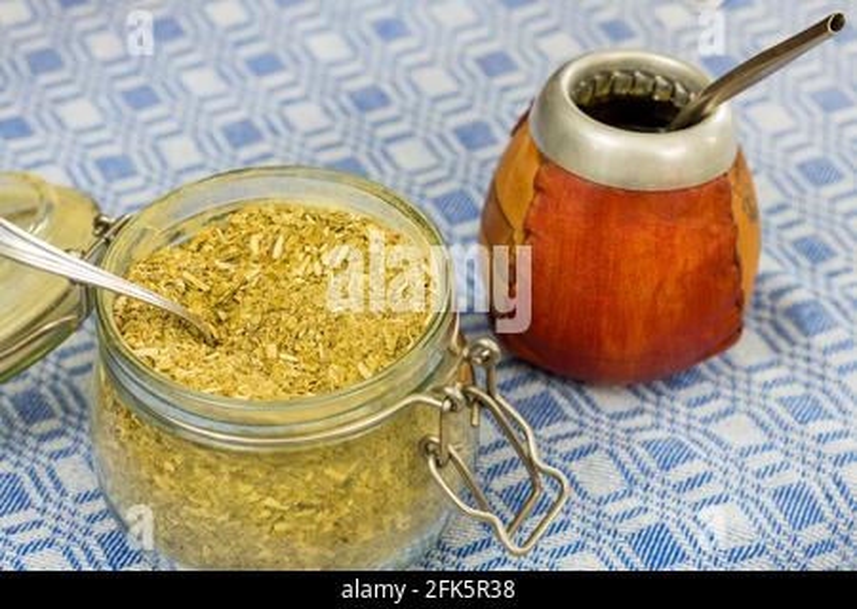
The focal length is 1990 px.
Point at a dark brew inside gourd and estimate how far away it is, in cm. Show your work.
Location: (631, 99)
Edge pixels: (572, 94), (688, 101)
Size in the image = sqrt((688 - 572)^2 + (101 - 94)^2) = 116 px
Real size: about 3.7 cm
Depth = focal length * real size / size in the image = 1990 * 3.7 / 116 = 63.5 cm
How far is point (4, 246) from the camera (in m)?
0.56
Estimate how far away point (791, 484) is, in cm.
61.4
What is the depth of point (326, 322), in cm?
55.7
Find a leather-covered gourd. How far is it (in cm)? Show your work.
Location: (623, 257)
Edge pixels: (490, 189), (741, 322)
Size in the image = sqrt((741 - 490)^2 + (322 - 189)^2) = 284 px
Real size: about 8.7 cm
Depth = focal length * real size / size in the image = 1990 * 8.7 / 284 = 61.0 cm
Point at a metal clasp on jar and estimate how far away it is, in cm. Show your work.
Location: (509, 431)
Edge pixels: (465, 349), (530, 549)
Size in the image = sqrt((530 - 465)^2 + (549 - 349)^2) = 210 px
Real size: about 5.9 cm
Depth = focal length * real size / size in the image = 1990 * 5.9 / 210 = 55.9 cm
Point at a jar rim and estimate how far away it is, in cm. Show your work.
Location: (301, 402)
Edge pixels: (103, 345), (450, 273)
Size in the image = sqrt((450 - 103)^2 + (345 - 273)^2) = 354 px
Real size: about 9.6 cm
Depth = focal length * real size / size in the image = 1990 * 9.6 / 354 = 54.0 cm
